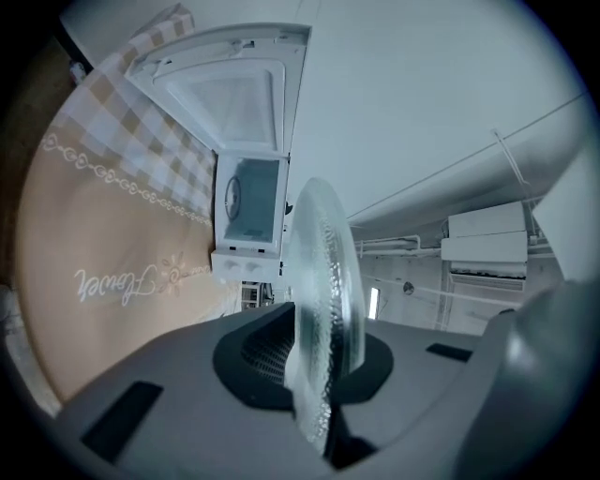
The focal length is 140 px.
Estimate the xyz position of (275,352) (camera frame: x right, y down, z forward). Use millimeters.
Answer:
(-16, 79, 80)

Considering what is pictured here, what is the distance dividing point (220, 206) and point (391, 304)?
11.475 ft

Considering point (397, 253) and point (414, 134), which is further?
point (397, 253)

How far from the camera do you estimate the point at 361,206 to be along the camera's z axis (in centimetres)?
172.8

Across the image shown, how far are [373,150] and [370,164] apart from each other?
157 millimetres

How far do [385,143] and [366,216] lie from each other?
1561 millimetres

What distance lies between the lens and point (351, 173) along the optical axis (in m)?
1.027

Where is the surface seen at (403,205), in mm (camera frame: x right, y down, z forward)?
(1297, -391, 1512)

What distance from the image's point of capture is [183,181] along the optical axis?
0.260 m

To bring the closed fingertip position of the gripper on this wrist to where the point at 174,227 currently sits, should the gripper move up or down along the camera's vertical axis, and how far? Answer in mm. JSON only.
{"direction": "up", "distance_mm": 75}

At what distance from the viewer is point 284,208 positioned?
0.438 meters

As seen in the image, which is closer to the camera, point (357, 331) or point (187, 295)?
point (357, 331)

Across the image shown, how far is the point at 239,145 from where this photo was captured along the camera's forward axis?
1.078 ft

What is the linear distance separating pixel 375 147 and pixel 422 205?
127.7cm

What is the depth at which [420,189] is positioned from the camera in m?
1.043

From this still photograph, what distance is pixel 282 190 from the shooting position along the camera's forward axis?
423mm

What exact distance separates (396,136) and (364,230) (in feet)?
8.946

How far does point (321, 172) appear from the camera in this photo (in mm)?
1059

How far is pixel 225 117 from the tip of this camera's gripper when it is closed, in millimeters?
337

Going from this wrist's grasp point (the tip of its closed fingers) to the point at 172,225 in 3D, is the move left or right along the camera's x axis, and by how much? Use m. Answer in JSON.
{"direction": "left", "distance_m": 0.281}

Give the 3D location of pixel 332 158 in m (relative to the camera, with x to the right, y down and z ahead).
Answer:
(0.223, -0.532, 0.877)

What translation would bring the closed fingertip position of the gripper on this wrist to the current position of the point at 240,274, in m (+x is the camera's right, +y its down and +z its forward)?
(-0.205, 0.071, 0.335)

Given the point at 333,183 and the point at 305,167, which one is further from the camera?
the point at 333,183

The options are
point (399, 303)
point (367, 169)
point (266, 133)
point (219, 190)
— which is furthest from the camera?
point (399, 303)

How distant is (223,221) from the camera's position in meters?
0.442

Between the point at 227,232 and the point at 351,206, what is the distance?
5.414 ft

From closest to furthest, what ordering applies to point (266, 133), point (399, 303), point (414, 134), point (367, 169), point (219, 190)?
point (266, 133)
point (219, 190)
point (414, 134)
point (367, 169)
point (399, 303)
